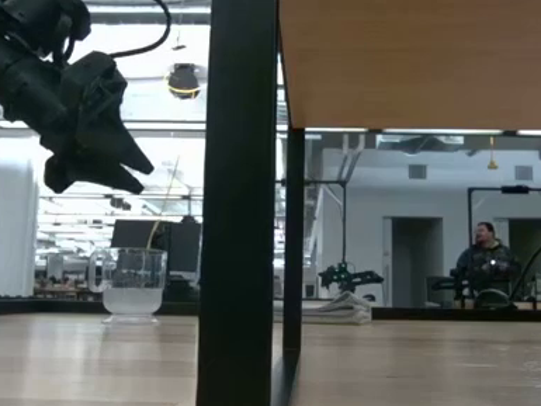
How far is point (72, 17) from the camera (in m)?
0.471
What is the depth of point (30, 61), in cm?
44.5
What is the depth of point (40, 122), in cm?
44.4
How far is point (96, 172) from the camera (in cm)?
48.9
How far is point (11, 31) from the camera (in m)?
0.456
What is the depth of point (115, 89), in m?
0.501
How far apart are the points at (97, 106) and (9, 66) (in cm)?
9.0
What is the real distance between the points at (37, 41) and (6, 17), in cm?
3.2
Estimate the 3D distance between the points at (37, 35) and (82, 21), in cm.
5.5
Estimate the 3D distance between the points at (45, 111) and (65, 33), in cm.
9.9
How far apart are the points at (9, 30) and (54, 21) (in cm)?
4.5
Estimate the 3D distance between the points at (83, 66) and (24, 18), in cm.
11.3
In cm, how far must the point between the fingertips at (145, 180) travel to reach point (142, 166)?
2.6
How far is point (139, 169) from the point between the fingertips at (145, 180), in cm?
2.7
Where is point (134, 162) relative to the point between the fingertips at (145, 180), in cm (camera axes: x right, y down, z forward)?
-0.2, -1.4, -2.9
